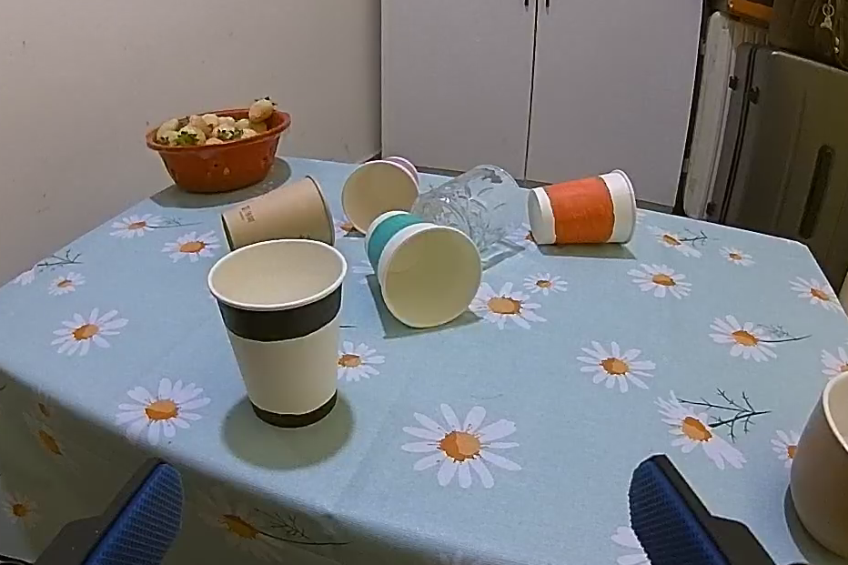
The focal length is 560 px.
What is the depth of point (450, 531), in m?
0.258
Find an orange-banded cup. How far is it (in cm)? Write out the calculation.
Position in the image: (582, 209)
Edges: (581, 178), (583, 245)
Size in pixels = sqrt((583 - 581)^2 + (245 - 178)^2) = 67 px
Physical size: about 6.3 cm
Depth = focal length * physical size / size in pixels = 560 * 6.3 / 67 = 52.7 cm
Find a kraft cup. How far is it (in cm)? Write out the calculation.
Position in the image: (277, 216)
Edges: (222, 215), (330, 210)
Size in pixels = sqrt((330 - 222)^2 + (215 - 210)^2) = 108 px
Physical size: about 9.5 cm
Depth = focal length * physical size / size in pixels = 560 * 9.5 / 108 = 49.3 cm
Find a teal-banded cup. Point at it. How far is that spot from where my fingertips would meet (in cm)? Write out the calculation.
Where the fingertips would meet: at (405, 465), depth: about 12.9 cm
Teal-banded cup: at (423, 271), depth: about 39.0 cm
Ahead = object depth - fingertip depth = 39.0 - 12.9 = 26.1 cm
Right of the fingertips: about 1.4 cm
Down from the fingertips: about -6.4 cm
Straight-line distance = sqrt(ahead^2 + right^2 + down^2) = sqrt(26.1^2 + 1.4^2 + (-6.4)^2) = 26.9 cm
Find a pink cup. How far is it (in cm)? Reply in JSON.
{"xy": [379, 194], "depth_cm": 51.8}
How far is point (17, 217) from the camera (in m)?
0.708
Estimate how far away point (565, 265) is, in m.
0.495
